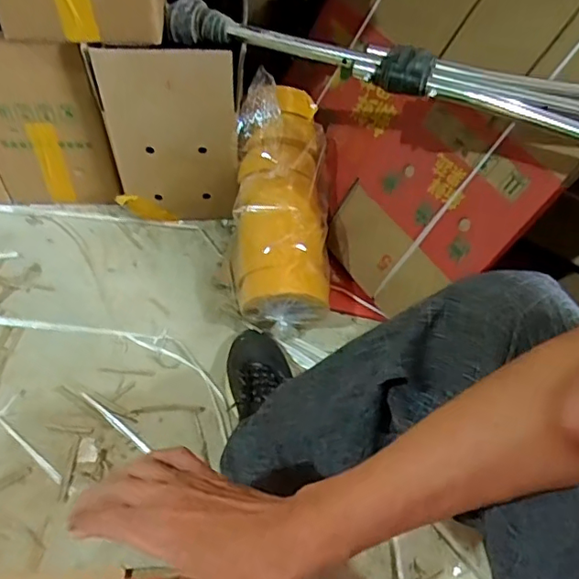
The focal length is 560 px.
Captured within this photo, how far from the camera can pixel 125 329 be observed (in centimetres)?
86.9

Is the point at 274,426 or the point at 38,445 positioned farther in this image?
the point at 38,445

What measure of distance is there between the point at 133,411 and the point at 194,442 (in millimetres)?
102

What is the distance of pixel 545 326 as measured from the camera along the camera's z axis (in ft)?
1.299

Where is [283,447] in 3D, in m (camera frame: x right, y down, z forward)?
(-0.007, 0.175, 0.621)

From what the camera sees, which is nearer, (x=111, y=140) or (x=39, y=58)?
(x=39, y=58)

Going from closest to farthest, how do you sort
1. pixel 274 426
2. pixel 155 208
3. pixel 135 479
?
pixel 135 479
pixel 274 426
pixel 155 208

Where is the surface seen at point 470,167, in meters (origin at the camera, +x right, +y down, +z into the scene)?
(0.257, -0.174, 0.792)

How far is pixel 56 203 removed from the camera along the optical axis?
38.80 inches

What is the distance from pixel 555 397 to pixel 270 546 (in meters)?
0.192

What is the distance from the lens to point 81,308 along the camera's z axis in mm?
885

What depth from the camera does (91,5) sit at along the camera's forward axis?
67.6cm

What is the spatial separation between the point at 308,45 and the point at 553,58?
1.018ft

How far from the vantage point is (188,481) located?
0.387 metres

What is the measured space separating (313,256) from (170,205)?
29.7 cm

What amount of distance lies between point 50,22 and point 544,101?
602 millimetres

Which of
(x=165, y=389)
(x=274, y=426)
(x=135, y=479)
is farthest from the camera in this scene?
(x=165, y=389)

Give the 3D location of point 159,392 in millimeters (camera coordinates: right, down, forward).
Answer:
(-190, 151, 822)

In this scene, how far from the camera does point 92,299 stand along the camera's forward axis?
2.942ft

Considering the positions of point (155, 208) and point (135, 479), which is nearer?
point (135, 479)

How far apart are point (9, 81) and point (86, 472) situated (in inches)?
21.70

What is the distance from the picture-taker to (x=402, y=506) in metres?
0.343

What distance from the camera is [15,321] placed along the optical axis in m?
0.861
